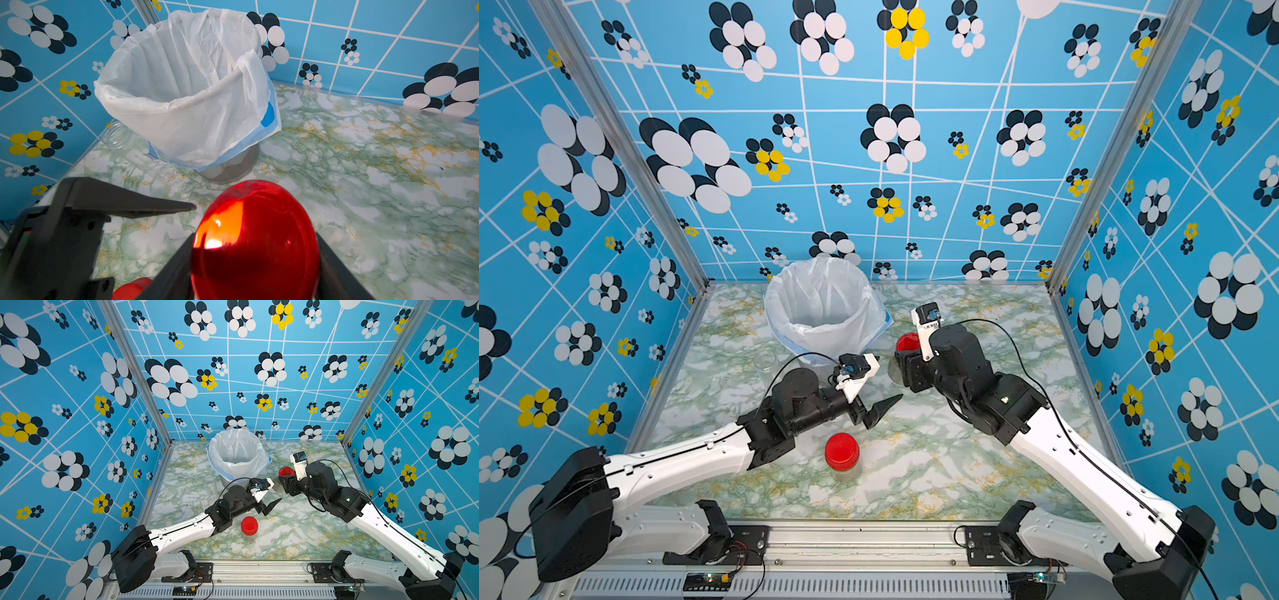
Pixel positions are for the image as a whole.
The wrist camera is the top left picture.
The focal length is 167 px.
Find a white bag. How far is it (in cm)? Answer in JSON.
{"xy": [155, 104], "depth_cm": 18.7}
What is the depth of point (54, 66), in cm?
46.0
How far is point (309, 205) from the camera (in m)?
0.375
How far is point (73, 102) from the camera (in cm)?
51.7
